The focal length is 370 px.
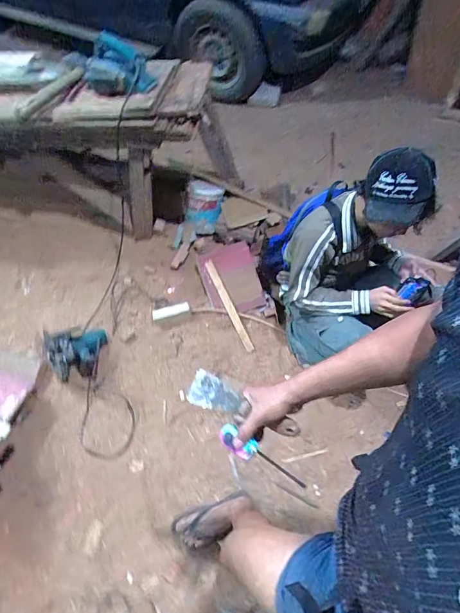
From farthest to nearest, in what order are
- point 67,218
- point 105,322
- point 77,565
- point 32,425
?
point 67,218, point 105,322, point 32,425, point 77,565

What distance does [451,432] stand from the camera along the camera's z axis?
0.250 meters

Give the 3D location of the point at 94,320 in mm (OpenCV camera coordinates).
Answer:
(-549, 56, 1505)

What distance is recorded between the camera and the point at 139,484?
1286 mm

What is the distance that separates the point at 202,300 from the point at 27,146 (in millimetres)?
837

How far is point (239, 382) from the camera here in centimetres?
145.9

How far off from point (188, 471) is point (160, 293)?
0.717 meters

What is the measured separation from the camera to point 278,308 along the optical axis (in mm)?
1561

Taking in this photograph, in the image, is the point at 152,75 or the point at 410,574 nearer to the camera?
the point at 410,574

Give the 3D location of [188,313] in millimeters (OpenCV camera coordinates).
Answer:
(-172, 31, 1551)

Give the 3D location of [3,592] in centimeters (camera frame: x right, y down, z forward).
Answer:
(-65.3, 82.4, 107.5)

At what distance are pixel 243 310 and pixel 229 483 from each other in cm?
66.3

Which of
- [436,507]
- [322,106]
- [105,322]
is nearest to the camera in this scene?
[436,507]

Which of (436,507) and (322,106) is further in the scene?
(322,106)

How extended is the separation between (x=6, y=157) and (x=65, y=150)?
241 mm

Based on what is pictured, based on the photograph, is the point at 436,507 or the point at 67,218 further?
the point at 67,218

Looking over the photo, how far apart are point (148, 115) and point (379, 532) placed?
120.1cm

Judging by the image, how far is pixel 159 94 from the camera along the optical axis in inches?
47.63

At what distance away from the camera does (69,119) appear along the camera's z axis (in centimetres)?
113.5

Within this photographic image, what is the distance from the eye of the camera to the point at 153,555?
3.850 feet

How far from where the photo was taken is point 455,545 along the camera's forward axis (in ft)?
0.687

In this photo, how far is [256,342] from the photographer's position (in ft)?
5.023

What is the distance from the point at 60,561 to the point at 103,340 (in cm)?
73.2
